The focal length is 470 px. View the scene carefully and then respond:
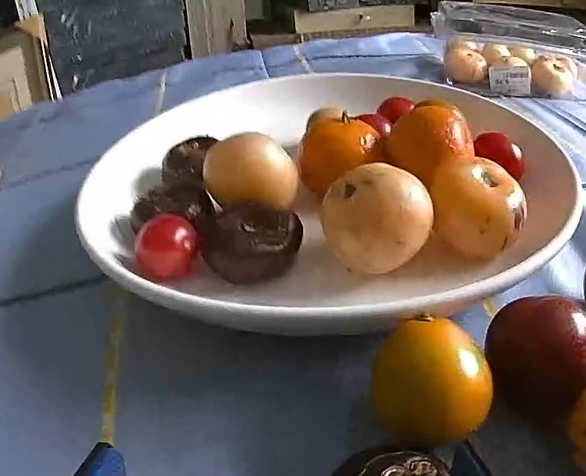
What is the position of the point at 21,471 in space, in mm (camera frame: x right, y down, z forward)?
(-102, 82, 138)

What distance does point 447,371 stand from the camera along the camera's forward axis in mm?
121

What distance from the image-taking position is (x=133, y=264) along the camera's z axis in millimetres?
192

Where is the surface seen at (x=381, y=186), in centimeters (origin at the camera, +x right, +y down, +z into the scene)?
(3.3, -2.0, 17.5)

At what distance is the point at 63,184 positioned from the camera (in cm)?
32.7

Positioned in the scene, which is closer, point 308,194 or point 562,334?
point 562,334

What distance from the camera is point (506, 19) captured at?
1.371 feet

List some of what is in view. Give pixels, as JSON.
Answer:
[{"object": "white bowl", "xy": [210, 290]}]

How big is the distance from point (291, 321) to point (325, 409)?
3.7cm

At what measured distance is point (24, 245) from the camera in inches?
10.42

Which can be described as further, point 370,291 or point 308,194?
point 308,194

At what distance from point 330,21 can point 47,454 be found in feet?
4.275

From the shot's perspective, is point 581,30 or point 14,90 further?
point 14,90

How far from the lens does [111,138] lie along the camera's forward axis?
1.278 feet

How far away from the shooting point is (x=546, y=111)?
1.222ft

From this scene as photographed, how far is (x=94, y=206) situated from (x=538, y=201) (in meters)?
0.218

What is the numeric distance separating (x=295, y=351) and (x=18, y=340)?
0.134m

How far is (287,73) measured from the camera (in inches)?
19.10
